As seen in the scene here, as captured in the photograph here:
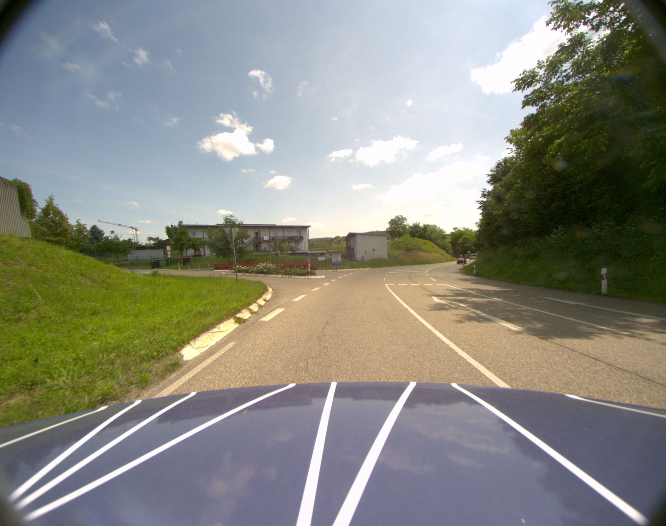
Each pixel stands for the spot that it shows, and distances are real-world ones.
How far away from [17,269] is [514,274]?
78.4 ft

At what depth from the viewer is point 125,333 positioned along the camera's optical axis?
4.89 m

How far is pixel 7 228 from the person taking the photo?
419 inches

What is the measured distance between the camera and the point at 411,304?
27.5ft

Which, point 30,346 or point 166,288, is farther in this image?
point 166,288

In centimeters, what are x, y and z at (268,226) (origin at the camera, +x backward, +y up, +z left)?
(-5728, 958, 1609)

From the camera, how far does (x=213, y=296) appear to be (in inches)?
405

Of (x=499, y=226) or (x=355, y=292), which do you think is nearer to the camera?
(x=355, y=292)

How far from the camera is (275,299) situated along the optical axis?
33.0 feet

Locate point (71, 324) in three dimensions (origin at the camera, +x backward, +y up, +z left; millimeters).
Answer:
(-4931, -1238, 5543)

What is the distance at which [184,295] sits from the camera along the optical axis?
929 centimetres

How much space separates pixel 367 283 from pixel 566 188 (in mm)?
13463

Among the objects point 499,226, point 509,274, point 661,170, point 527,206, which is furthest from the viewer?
point 499,226

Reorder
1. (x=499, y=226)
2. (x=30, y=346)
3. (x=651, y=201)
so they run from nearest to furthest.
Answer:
(x=30, y=346) → (x=651, y=201) → (x=499, y=226)

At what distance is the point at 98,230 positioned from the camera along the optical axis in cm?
7036

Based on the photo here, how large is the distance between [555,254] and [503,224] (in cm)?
687

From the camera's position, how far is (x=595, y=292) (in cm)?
989

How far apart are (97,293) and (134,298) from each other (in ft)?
2.98

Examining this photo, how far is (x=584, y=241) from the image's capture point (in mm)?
12948

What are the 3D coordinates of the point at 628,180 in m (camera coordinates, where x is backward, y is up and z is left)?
(-10.86, 3.95, -13.68)

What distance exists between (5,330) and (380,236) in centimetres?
5122

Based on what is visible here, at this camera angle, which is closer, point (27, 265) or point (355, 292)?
point (27, 265)

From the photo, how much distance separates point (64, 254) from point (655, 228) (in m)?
24.8
